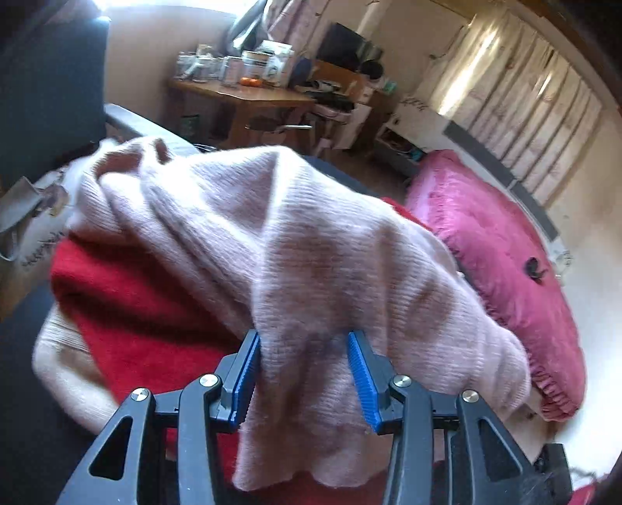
distance from the magenta cushion at [498, 253] to the pale pink knit sweater at [311, 253] (centimetres): 92.8
closer to camera (the pale pink knit sweater at [311, 253] vs the point at [423, 425]): point at [423, 425]
the point at [347, 77] observed depth (centimetres): 125.9
